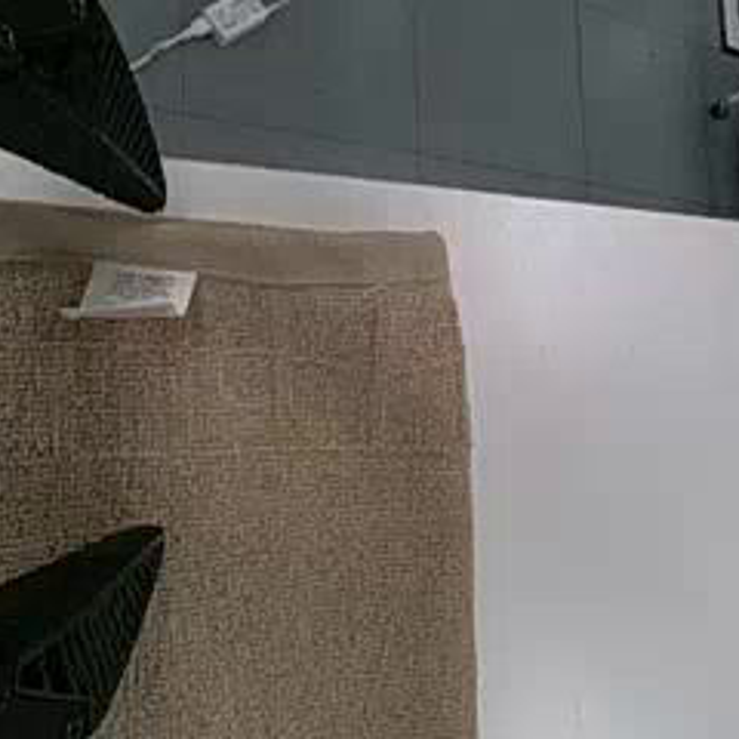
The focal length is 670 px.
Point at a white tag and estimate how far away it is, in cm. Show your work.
Position in the image: (137, 290)
Edges: (84, 291), (191, 287)
Apparent size = √((191 - 84)² + (291 - 287)²) = 107 px
Real size ≈ 2.9 cm
Depth = focal length · real size / apparent size = 670 · 2.9 / 107 = 18.2 cm
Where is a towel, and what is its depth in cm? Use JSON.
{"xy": [297, 463], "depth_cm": 21.5}
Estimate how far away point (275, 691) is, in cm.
20.5
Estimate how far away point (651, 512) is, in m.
0.290
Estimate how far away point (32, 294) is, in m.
0.184
